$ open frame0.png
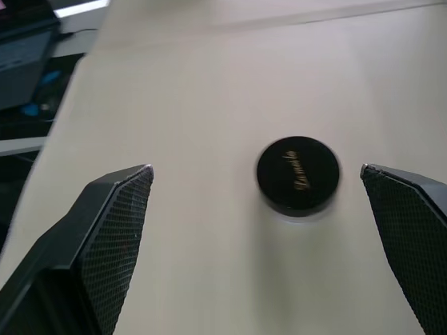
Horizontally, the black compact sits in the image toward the right.
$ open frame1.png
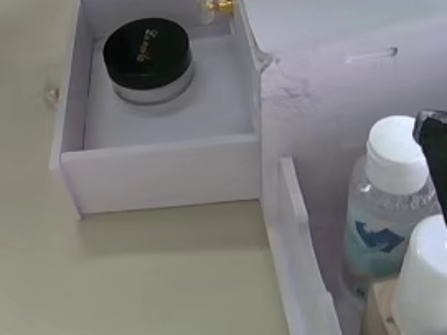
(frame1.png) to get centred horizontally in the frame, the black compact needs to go right.
